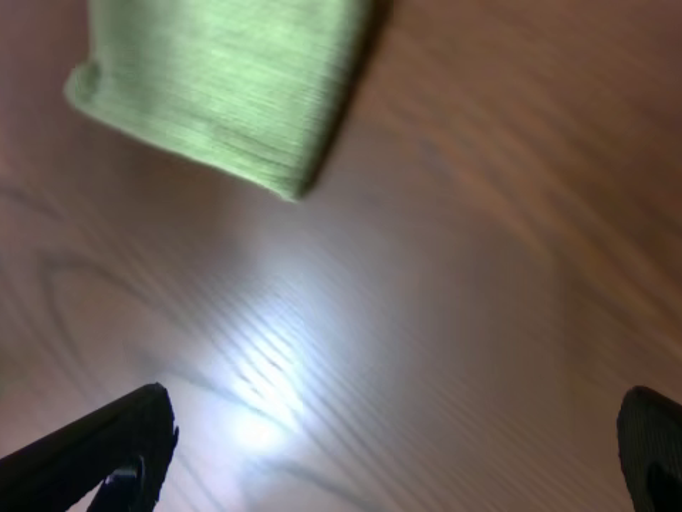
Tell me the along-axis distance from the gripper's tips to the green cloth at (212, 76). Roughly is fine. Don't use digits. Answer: Twenty-one centimetres
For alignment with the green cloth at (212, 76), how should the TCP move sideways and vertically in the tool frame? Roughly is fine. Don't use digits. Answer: Ten centimetres to the left, then five centimetres up
